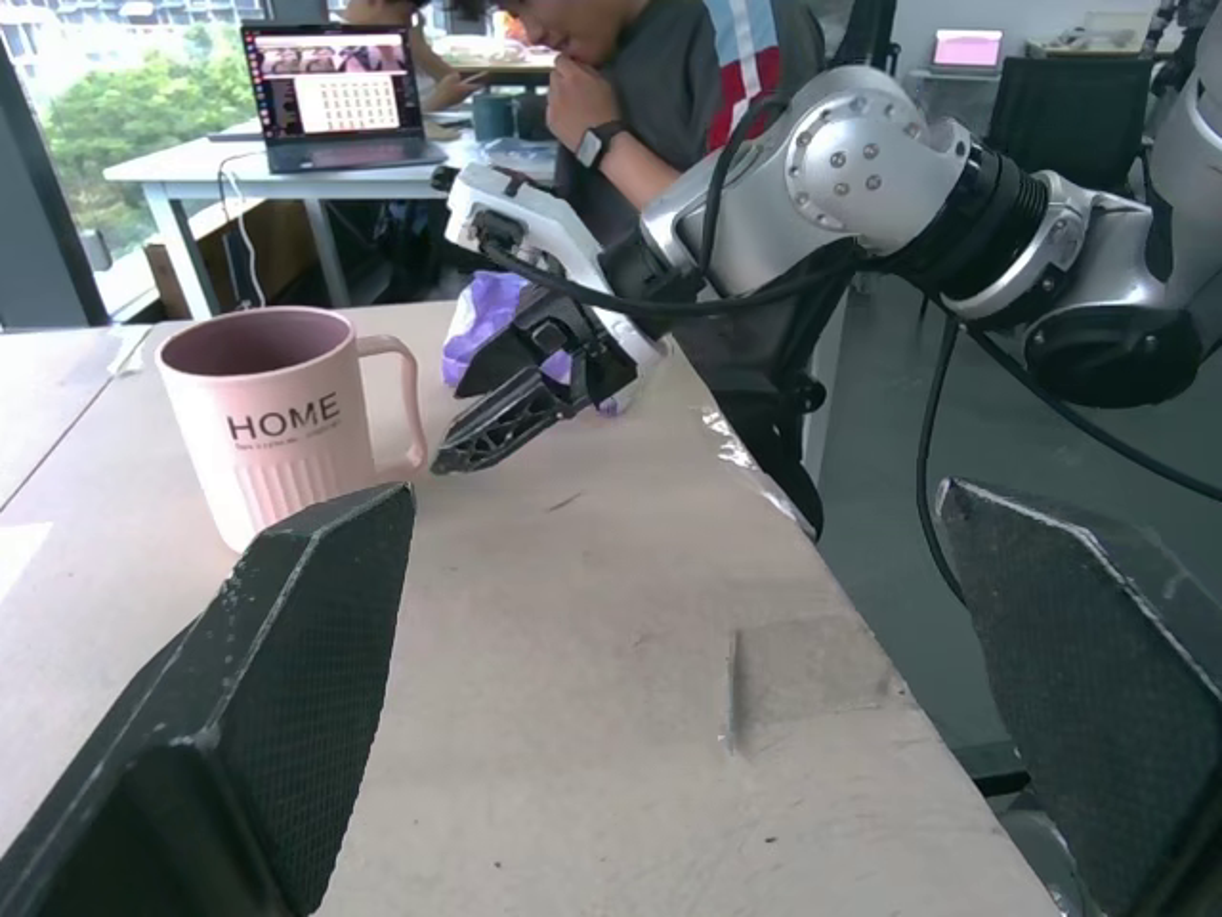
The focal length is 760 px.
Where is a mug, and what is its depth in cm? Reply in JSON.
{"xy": [287, 430], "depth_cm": 31.8}
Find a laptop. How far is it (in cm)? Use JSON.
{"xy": [344, 86], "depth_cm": 111.6}
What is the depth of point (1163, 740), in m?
0.063
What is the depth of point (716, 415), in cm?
46.7
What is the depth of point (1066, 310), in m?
0.309
